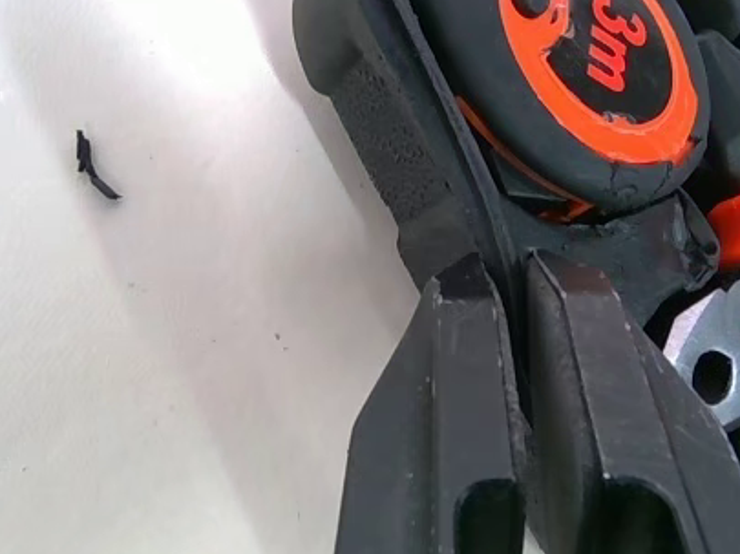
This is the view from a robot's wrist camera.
<question>distance between the spot at (169, 10) and the tape measure at (570, 55)? (Unit: inches) A rough figure will do.</question>
<answer>3 inches.</answer>
<question>distance between the spot at (306, 434) and the spot at (359, 282)? (Unit: inches) A rough figure will do.</question>
<answer>1 inch.</answer>
<question>distance between the spot at (262, 297) and the spot at (46, 72)? (Unit: inches) A rough figure will do.</question>
<answer>2 inches.</answer>
<question>Camera-to-tape measure at (570, 55) range? (Unit: inches) A rough figure will do.</question>
<answer>4 inches.</answer>
<question>How far back from the lens is the spot at (583, 351)? (Unit: inches) A rough figure will do.</question>
<answer>3 inches.</answer>
<question>What's the depth of the spot at (46, 72) in this frame? (Unit: inches) A rough figure will do.</question>
<answer>5 inches.</answer>
<question>Depth-wise, which is further back, the spot at (169, 10) or the spot at (583, 436)?</question>
<answer>The spot at (169, 10).</answer>
<question>Tell me the distance from the viewpoint to the spot at (262, 297). (Unit: inches) A rough figure will do.</question>
<answer>5 inches.</answer>
